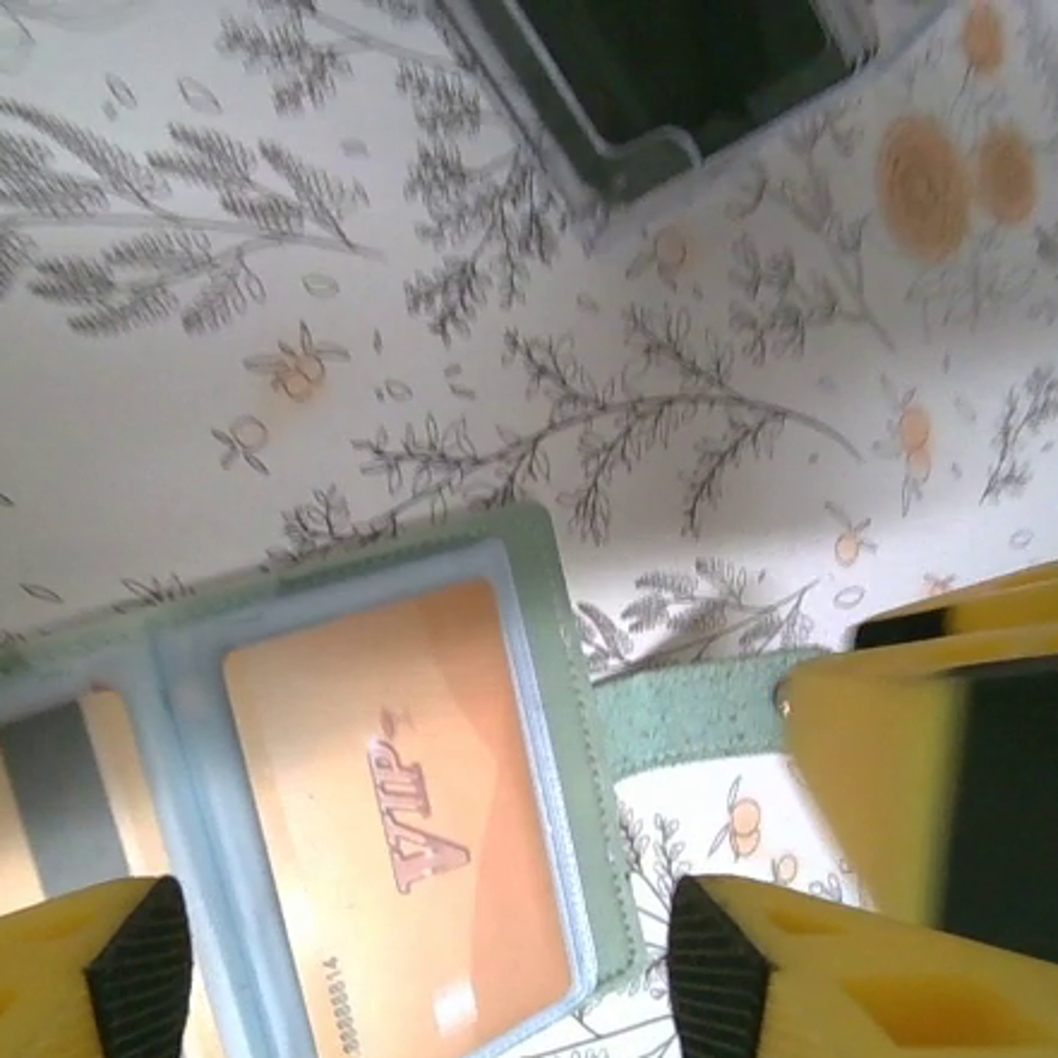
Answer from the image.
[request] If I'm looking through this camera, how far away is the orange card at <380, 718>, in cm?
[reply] Depth: 16.6 cm.
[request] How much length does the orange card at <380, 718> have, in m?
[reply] About 0.086 m.
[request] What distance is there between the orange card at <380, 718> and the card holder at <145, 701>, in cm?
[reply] About 4.1 cm.
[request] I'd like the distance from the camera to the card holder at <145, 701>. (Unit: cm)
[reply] It's roughly 15.0 cm from the lens.
